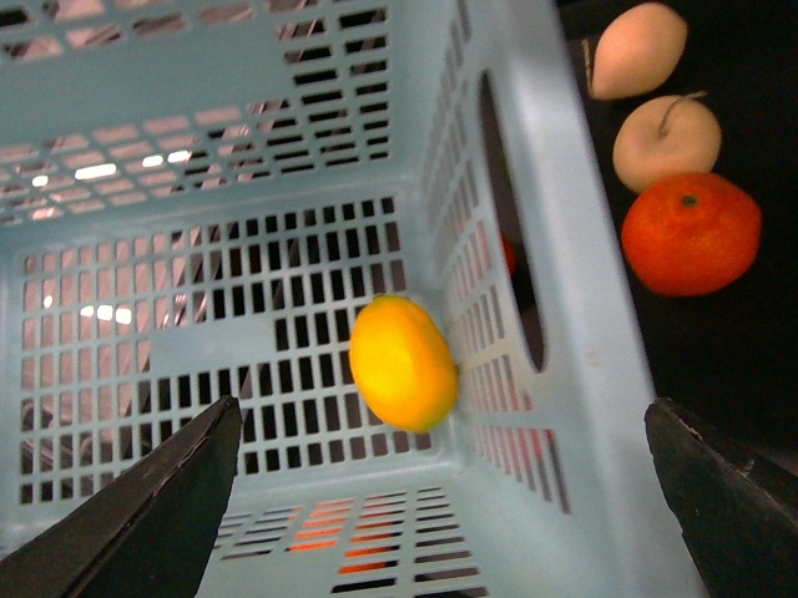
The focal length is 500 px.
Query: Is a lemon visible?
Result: yes
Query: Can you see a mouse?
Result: no
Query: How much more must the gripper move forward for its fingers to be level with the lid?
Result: I don't see the lid anywhere in the frame.
